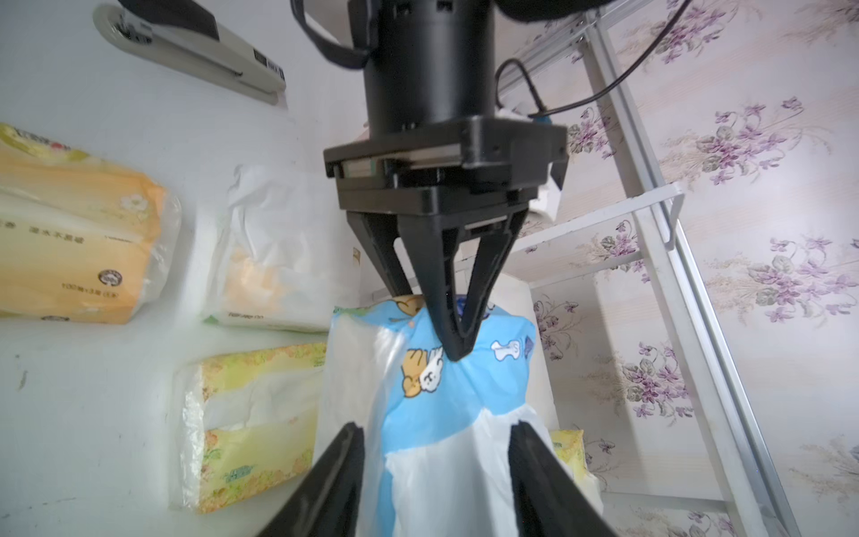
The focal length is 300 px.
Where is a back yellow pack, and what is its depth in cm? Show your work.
Location: (91, 220)
Opposite edges: (83, 321), (91, 156)
Apparent size = sqrt((91 - 83)^2 + (321 - 156)^2) = 165 px
True size ≈ 10.2 cm
Depth = focal length * true size / apparent size = 300 * 10.2 / 165 = 18.5 cm
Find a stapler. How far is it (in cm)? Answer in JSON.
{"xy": [168, 32], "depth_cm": 26.8}
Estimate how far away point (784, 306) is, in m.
0.44
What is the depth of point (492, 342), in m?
0.16
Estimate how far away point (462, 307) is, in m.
0.15
